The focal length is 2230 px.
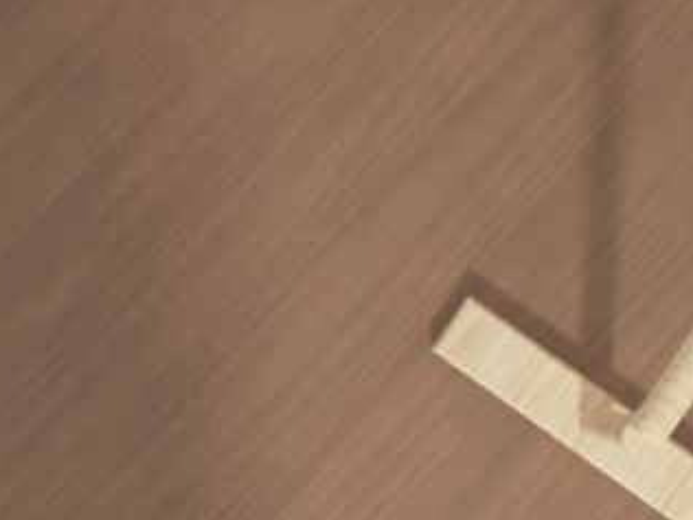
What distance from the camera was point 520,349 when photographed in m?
1.022

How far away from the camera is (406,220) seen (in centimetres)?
103.8

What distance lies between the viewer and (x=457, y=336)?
1.023 metres

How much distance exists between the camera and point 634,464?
101.9 centimetres

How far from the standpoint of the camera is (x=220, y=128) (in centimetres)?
104.1

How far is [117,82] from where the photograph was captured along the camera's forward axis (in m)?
1.043

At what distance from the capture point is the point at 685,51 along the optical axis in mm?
1040

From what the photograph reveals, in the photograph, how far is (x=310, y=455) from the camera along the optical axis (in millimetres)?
1033
